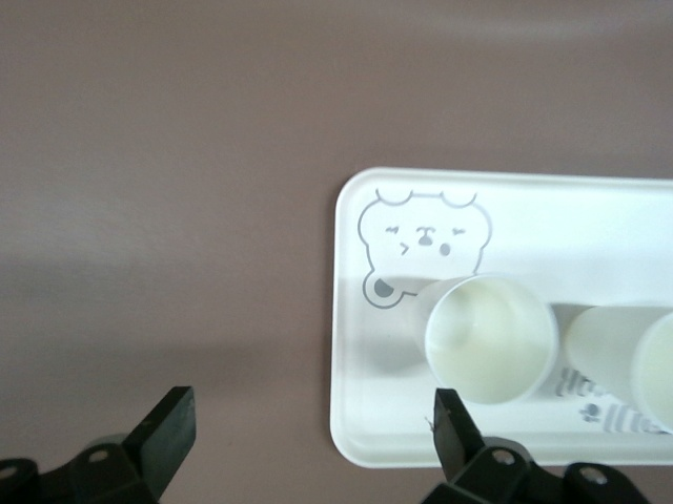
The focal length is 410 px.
**Question:** Which of the two, the cup at pixel (487, 333) or the tray at pixel (587, 240), is closer to the fingers of the gripper? Reply in plain English.
**Answer:** Looks like the cup.

